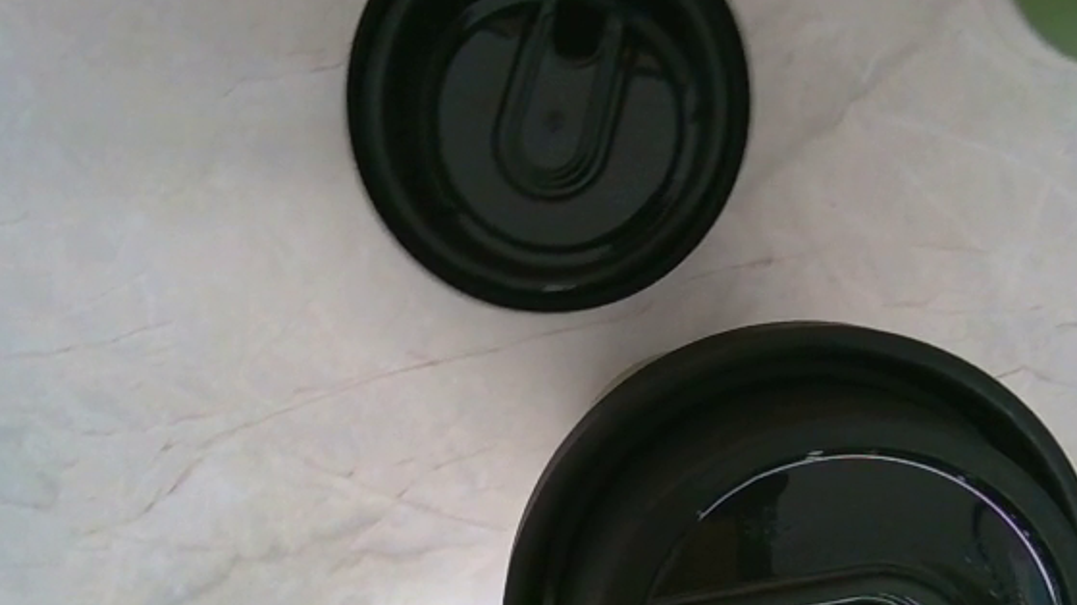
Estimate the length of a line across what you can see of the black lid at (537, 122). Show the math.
Real size ~ 8.8 cm
Edges: (349, 122), (746, 122)
Apparent size = 746 - 349 = 397 px
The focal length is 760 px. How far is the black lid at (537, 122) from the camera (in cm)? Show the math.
Depth = focal length * real size / apparent size = 760 * 8.8 / 397 = 16.8 cm
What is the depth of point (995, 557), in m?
0.095
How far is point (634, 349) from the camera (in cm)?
21.0
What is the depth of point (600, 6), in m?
0.172
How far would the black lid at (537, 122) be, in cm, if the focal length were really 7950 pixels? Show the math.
Depth = focal length * real size / apparent size = 7950 * 8.8 / 397 = 176.2 cm
